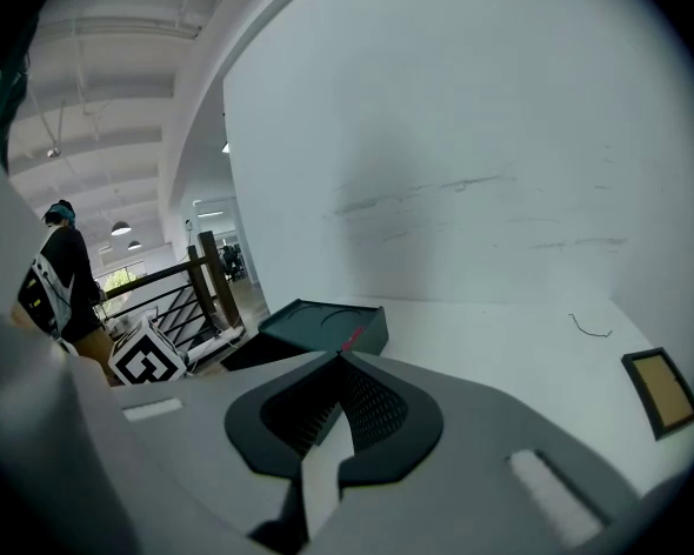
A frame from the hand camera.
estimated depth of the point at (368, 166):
417 millimeters
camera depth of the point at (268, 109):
509 millimeters
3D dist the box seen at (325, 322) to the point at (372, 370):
286 millimeters
